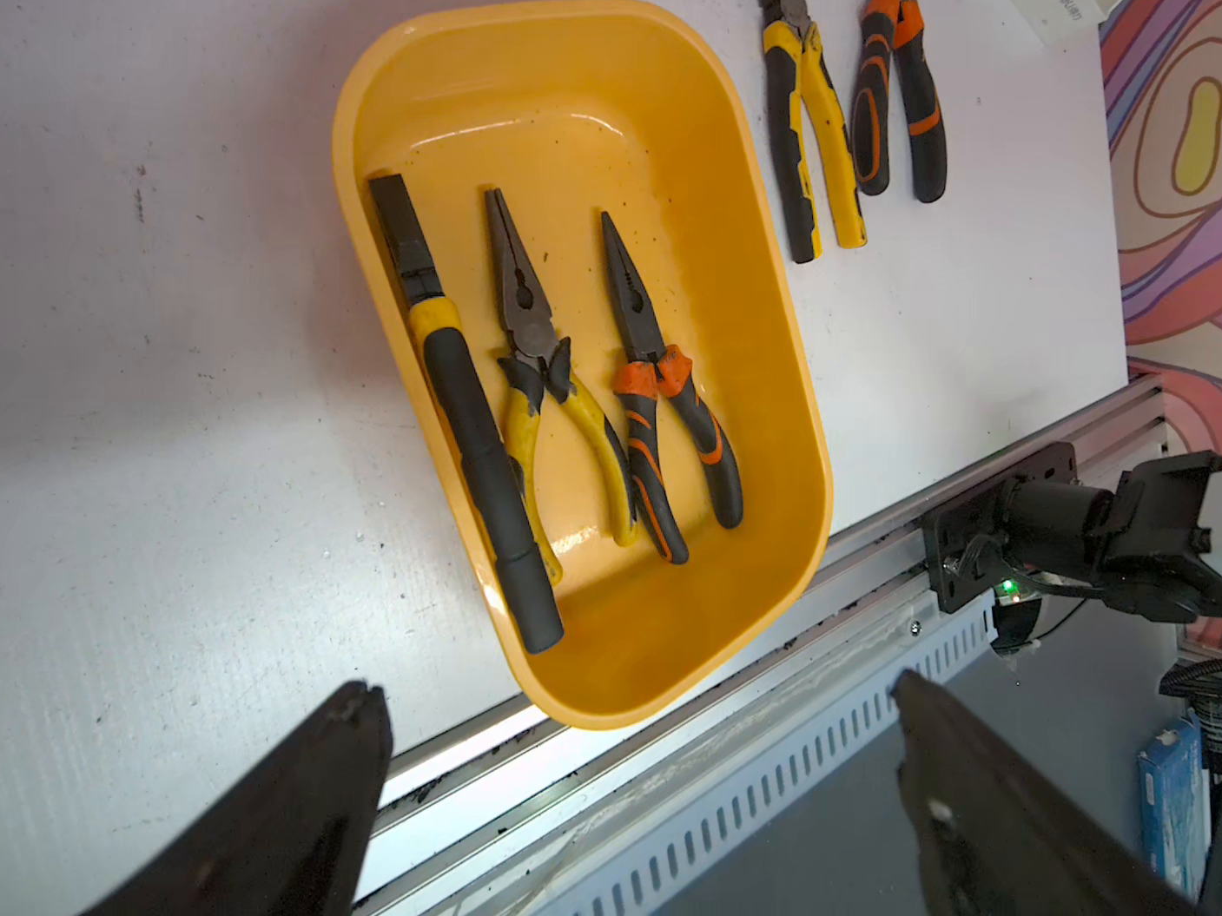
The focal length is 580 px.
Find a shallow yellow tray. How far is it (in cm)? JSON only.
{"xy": [571, 103], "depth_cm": 26.9}
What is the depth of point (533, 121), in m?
0.26
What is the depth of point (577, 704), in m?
0.21
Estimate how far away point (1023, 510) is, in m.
0.42
